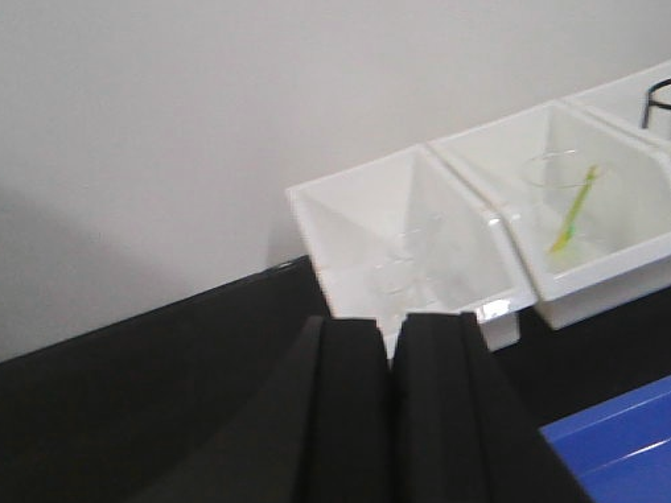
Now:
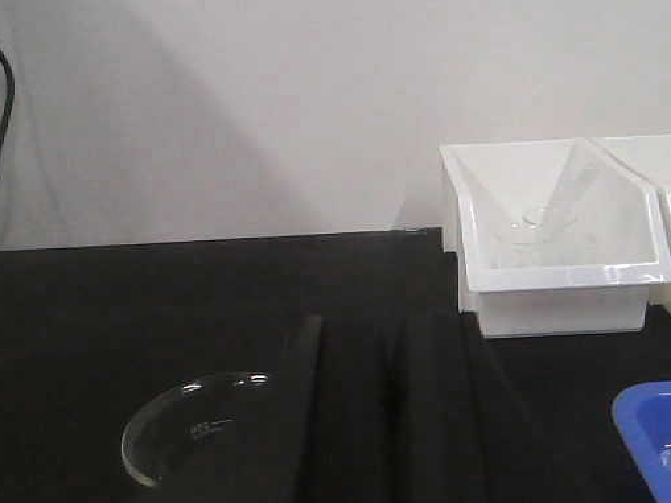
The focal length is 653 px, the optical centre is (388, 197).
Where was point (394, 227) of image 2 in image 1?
[268, 265]
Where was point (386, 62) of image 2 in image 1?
[210, 113]
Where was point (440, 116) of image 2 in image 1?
[282, 150]
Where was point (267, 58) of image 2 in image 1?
[78, 143]
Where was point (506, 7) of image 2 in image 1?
[317, 29]
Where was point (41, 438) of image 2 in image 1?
out of view
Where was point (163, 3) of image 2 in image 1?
out of view
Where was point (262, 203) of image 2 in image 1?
[123, 284]
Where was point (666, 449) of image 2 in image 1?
hidden
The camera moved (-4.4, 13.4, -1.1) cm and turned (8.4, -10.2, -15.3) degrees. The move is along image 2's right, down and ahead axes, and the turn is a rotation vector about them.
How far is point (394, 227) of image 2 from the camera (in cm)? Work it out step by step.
In image 1: (268, 265)
Lens distortion: small
Corrected for the turn = (268, 265) rotated by (-8.4, 10.2, 15.3) degrees = (357, 342)
Shift in y = 342 - 227 = 115 px
Pixels from centre = 342 - 197 = 145 px
Depth = (focal length * move down - pixels from centre * move ahead) / shift = (653 * 13.4 - 145 * (-1.1)) / 115 = (8750.2 - (-159.5)) / 115 = 8909.7 / 115 = 77.5 cm
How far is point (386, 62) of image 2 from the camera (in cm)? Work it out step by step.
In image 1: (210, 113)
Lens distortion: small
Corrected for the turn = (210, 113) rotated by (-8.4, 10.2, 15.3) degrees = (345, 182)
Shift in y = 182 - 62 = 120 px
Pixels from centre = 182 - 197 = -15 px
Depth = (focal length * move down - pixels from centre * move ahead) / shift = (653 * 13.4 - (-15) * (-1.1)) / 120 = (8750.2 - 16.5) / 120 = 8733.7 / 120 = 72.8 cm
